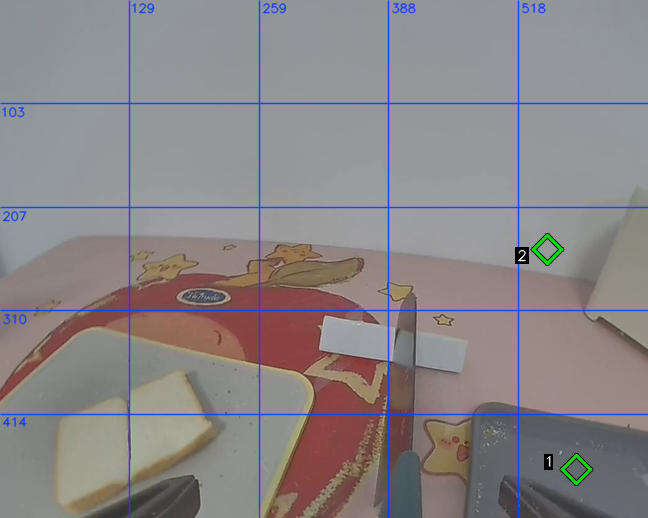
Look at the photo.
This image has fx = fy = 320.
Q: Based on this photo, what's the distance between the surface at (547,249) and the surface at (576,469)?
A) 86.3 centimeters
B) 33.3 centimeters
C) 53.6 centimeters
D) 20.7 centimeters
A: B
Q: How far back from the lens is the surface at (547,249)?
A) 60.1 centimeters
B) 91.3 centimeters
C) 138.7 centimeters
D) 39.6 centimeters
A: D
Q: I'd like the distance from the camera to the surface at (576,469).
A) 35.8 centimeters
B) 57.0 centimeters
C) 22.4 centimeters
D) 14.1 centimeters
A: D
